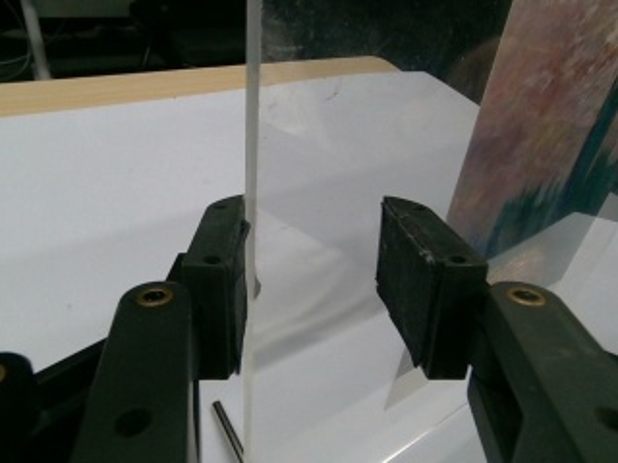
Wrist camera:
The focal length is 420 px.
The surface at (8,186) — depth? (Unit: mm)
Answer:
Maybe 307 millimetres.
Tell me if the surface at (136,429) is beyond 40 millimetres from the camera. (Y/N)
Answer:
Y
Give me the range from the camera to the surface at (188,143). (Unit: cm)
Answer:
Somewhere near 39.7 centimetres.
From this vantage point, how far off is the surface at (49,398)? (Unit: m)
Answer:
0.063 metres from the camera.
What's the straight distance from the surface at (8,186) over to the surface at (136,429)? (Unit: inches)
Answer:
Looks like 13.2 inches.
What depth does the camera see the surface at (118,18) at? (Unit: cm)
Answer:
Looks like 158.4 centimetres.
